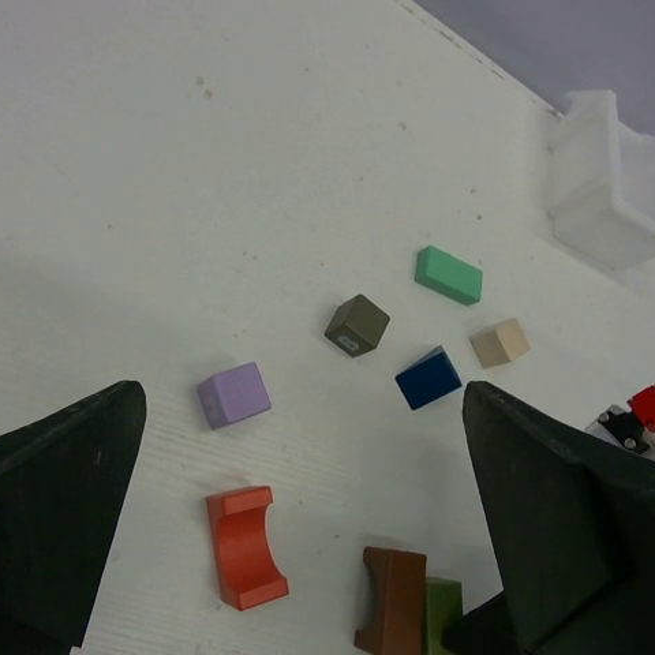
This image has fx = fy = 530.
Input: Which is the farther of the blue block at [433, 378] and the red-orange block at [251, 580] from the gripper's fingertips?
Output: The blue block.
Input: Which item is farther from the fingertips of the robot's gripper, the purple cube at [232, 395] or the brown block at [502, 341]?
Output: The brown block.
